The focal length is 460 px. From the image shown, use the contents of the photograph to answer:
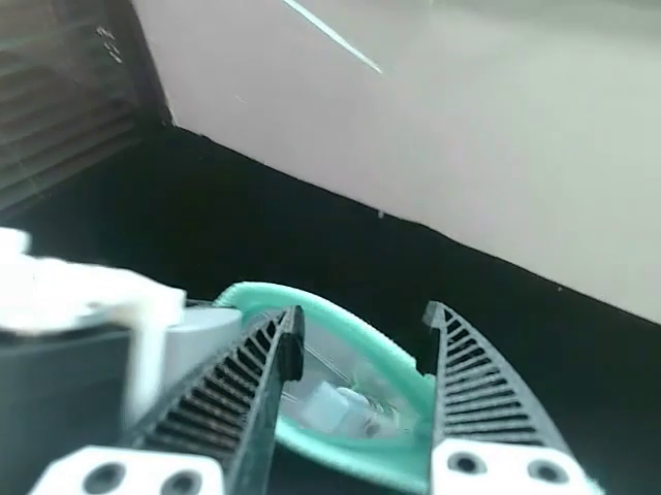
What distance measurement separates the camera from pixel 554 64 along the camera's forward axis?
29.0 cm

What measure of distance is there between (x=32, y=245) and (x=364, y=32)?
402mm

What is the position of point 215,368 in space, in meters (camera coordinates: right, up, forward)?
(-0.028, -0.027, 0.103)

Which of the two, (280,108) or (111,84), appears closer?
(280,108)

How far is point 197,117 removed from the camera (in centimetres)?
59.6

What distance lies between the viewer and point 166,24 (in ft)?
1.69

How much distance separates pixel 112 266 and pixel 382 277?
0.877ft

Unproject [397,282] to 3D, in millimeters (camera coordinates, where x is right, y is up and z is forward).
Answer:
(50, -31, 421)

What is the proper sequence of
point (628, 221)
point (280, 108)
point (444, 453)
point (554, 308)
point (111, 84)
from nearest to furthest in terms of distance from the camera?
point (444, 453), point (628, 221), point (554, 308), point (280, 108), point (111, 84)

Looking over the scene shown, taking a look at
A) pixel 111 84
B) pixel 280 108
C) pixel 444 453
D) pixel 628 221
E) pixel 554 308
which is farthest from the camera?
pixel 111 84

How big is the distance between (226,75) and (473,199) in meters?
0.30

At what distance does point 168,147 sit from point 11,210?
0.19 m

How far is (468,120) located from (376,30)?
9.7 cm

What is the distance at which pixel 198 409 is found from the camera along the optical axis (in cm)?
9.4

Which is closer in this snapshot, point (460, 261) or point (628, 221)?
point (628, 221)

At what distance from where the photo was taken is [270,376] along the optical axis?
110 mm

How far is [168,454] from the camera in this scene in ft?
0.25

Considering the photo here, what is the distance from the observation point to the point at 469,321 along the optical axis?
386 mm

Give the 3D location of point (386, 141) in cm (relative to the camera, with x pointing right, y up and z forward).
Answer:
(4.1, 9.6, 42.0)

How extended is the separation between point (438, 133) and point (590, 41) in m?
0.13

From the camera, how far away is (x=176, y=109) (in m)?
0.62

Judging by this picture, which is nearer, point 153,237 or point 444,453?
point 444,453

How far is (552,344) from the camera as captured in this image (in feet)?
1.20
